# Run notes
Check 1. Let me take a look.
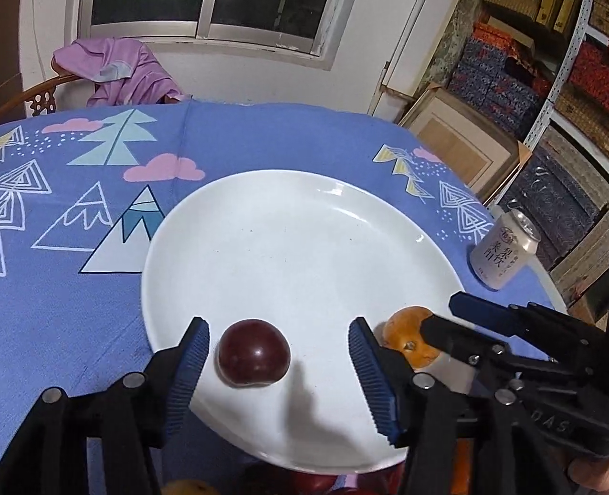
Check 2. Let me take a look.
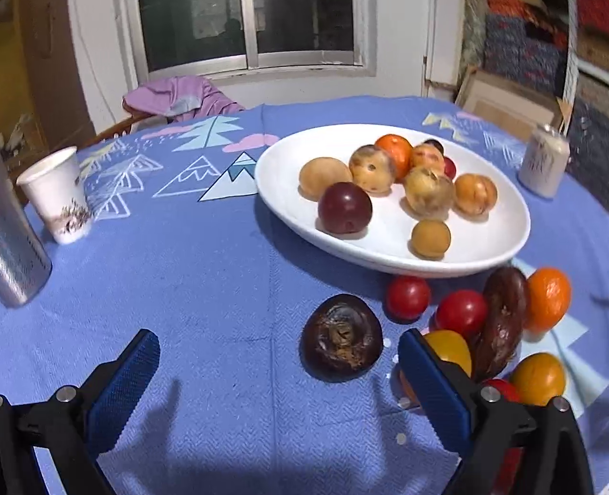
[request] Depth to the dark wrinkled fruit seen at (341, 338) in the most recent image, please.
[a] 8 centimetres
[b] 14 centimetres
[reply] b
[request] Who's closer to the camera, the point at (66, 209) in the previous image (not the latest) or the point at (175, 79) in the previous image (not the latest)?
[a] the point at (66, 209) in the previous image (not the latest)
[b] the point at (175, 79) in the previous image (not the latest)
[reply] a
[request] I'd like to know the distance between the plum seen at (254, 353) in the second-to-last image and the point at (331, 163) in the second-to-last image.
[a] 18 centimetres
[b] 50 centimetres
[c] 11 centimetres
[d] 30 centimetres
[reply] d
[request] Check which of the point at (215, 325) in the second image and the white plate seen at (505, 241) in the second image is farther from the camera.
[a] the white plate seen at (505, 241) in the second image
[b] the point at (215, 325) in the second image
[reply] a
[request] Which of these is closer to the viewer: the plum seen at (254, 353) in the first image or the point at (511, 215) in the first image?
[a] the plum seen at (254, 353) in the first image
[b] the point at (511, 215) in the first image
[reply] a
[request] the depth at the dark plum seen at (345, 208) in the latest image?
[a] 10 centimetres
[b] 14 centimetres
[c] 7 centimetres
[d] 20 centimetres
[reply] d
